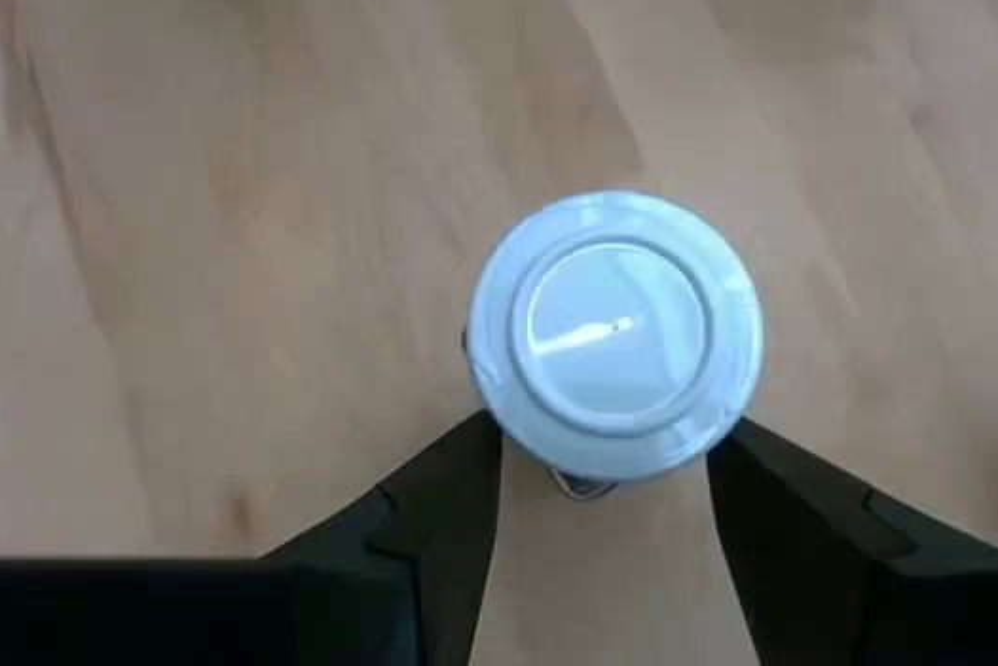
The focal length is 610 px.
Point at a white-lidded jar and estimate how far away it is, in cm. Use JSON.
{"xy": [615, 323], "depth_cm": 9.2}
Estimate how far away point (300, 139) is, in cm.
21.0
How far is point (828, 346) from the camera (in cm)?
19.8
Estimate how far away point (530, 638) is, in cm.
18.0
